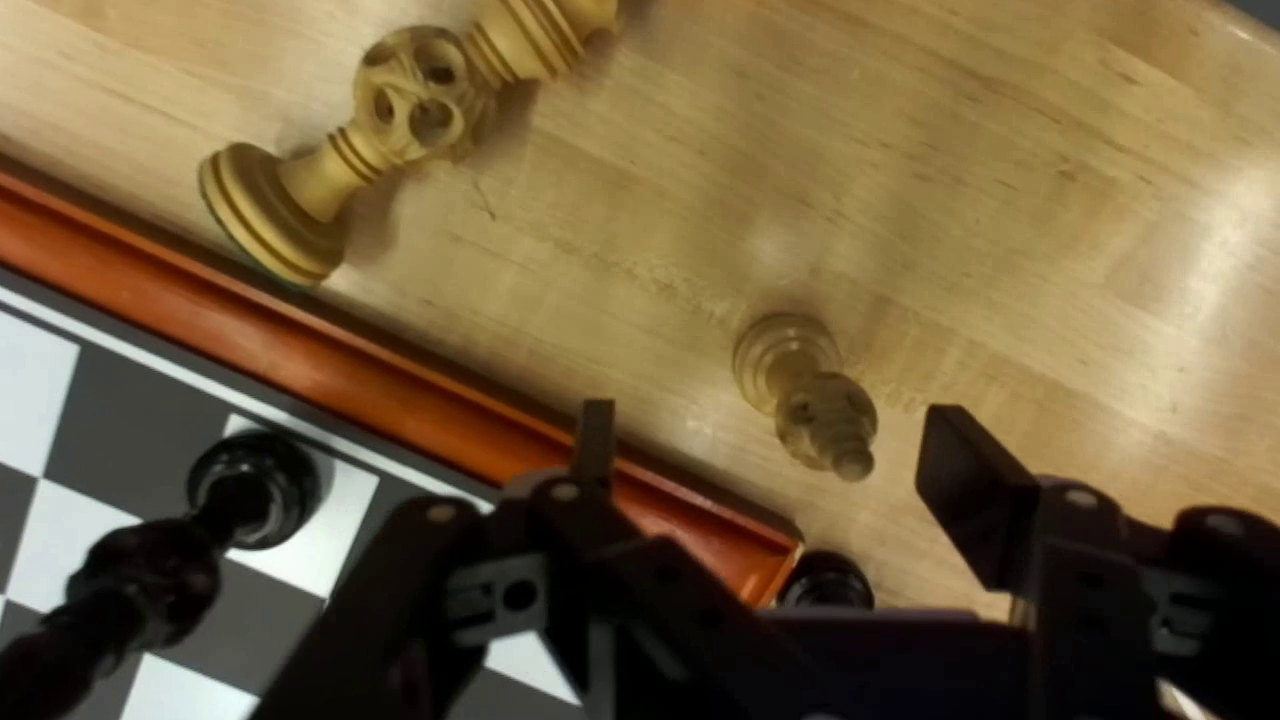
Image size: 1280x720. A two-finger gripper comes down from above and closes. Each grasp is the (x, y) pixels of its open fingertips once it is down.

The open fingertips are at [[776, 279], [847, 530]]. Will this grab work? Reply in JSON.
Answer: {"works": true}

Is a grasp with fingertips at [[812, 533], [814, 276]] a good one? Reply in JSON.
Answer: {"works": true}

